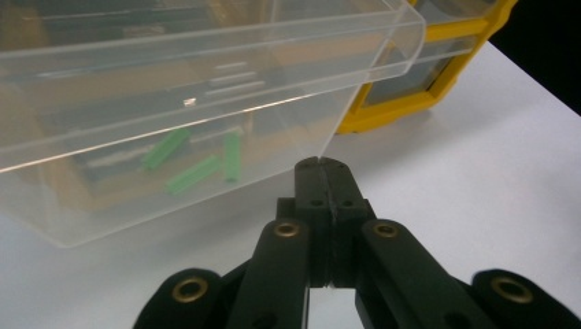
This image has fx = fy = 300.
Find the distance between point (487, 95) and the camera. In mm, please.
Looks like 428 mm.

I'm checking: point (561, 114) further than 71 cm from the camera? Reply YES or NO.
NO

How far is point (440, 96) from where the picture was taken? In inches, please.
The depth is 14.1 in.

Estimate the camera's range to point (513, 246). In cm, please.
It's roughly 29.2 cm from the lens.

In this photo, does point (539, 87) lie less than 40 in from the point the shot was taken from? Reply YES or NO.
YES

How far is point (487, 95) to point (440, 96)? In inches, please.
Around 5.0 in.

